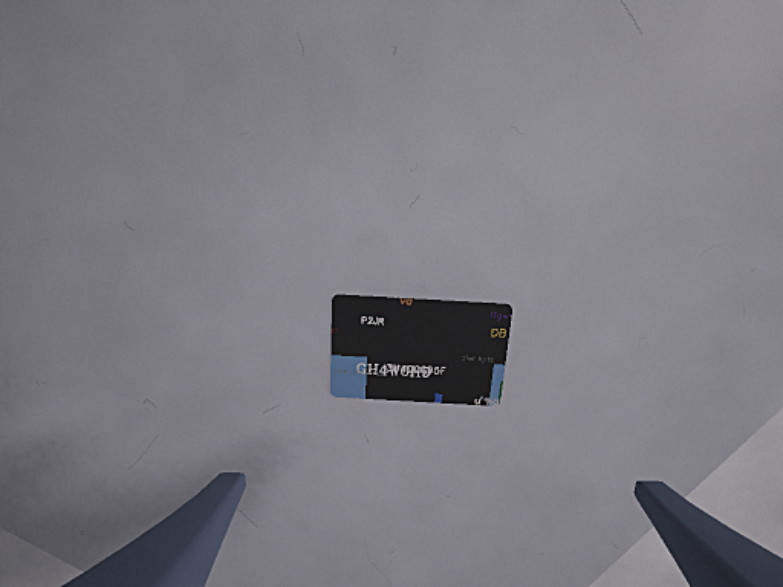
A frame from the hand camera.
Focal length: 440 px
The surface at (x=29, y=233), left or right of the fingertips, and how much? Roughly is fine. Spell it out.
left eighteen centimetres
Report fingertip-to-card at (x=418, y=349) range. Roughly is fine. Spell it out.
twelve centimetres
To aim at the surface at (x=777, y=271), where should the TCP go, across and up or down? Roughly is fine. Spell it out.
right sixteen centimetres and up two centimetres
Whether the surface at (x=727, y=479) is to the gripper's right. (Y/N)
Y
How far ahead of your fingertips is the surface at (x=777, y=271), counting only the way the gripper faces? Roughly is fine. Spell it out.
twelve centimetres
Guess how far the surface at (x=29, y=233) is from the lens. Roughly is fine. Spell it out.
twenty-one centimetres
